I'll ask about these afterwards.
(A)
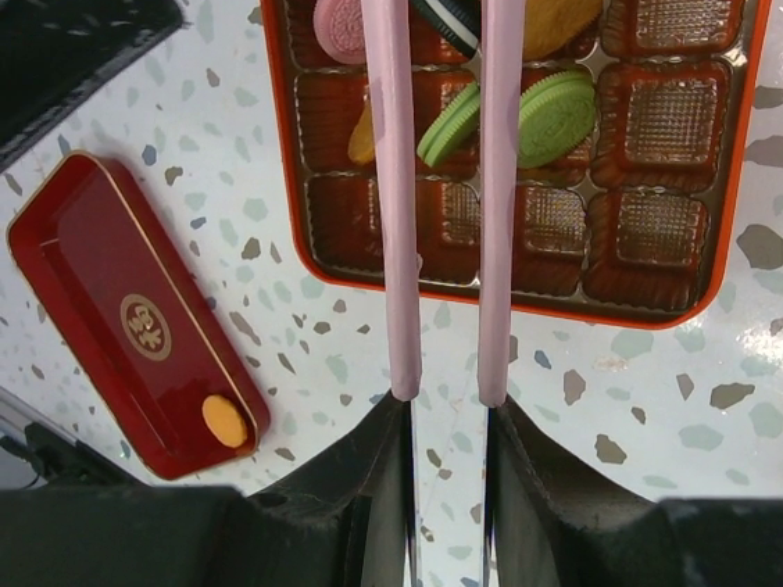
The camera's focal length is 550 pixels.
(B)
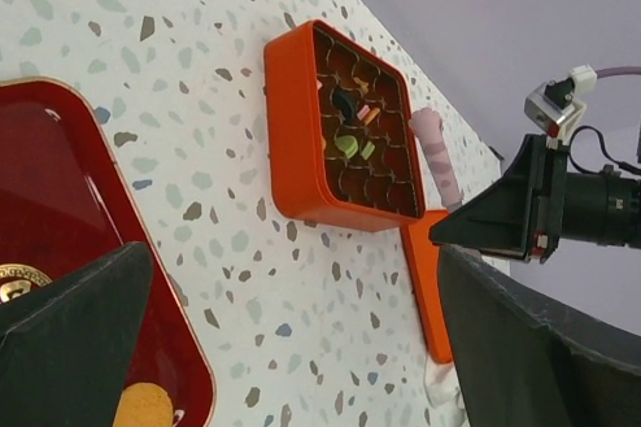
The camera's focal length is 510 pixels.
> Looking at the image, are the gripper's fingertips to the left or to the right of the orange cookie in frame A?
Left
